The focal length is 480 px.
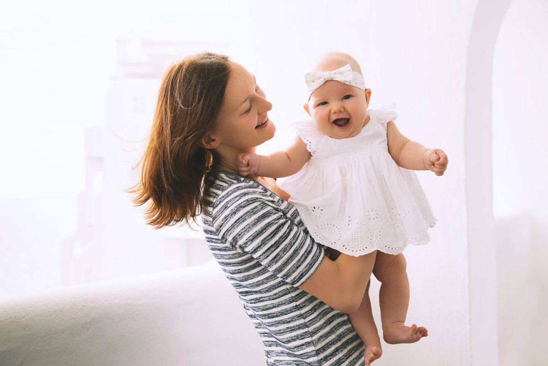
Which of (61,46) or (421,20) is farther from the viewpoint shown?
(61,46)

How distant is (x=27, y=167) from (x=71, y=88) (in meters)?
1.09

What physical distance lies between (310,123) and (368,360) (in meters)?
0.56

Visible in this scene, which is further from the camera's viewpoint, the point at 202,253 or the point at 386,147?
the point at 202,253

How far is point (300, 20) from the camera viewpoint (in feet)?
7.80

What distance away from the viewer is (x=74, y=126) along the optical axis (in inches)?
219

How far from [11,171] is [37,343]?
4.88 meters

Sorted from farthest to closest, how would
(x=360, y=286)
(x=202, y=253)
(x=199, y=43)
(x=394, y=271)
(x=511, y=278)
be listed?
(x=199, y=43) → (x=202, y=253) → (x=511, y=278) → (x=394, y=271) → (x=360, y=286)

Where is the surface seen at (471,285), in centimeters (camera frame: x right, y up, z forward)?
(80, -42, 193)

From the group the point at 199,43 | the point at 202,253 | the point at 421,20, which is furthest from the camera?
the point at 199,43

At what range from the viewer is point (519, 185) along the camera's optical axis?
297 cm

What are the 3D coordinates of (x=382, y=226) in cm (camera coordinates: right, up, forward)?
(24, -9, 104)

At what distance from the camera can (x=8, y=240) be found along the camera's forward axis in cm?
557

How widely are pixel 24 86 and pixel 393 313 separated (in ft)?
18.3

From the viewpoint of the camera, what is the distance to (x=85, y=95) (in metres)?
5.72

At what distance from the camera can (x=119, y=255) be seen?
17.5 feet

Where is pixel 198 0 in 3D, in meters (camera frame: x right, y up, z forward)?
(-1.01, 2.46, 6.41)

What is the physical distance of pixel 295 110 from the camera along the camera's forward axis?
2.47m

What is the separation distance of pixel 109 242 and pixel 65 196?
1.03 meters

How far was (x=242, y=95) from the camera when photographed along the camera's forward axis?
3.46ft

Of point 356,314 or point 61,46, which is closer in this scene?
point 356,314

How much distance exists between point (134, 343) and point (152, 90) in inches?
159

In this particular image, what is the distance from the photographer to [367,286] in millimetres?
1103
